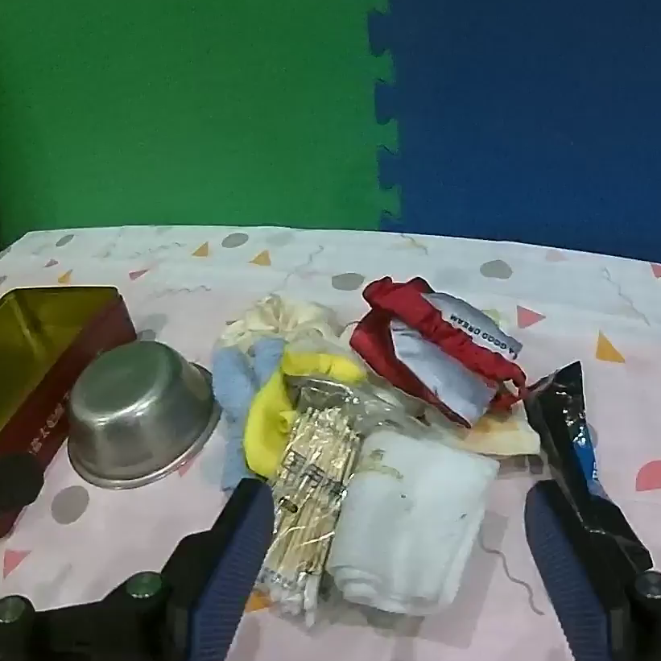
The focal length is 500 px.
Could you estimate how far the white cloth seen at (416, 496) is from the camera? It's about 21.5 cm away.
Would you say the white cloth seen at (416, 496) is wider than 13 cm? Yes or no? no
